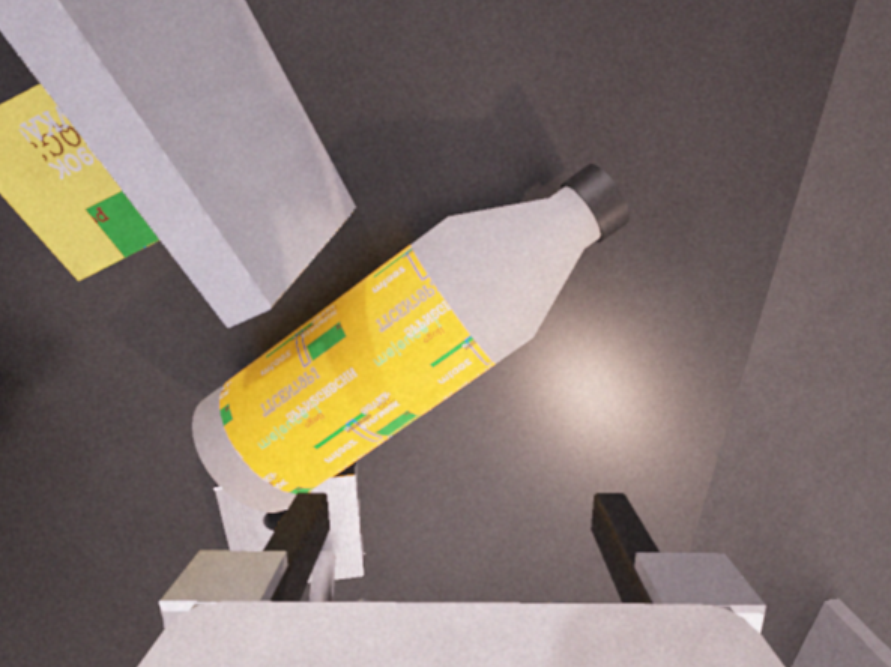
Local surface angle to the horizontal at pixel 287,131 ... 80 deg
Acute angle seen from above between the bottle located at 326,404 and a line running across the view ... 35 deg
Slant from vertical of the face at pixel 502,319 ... 82 deg
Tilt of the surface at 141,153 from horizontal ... 10 deg
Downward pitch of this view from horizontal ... 65 deg
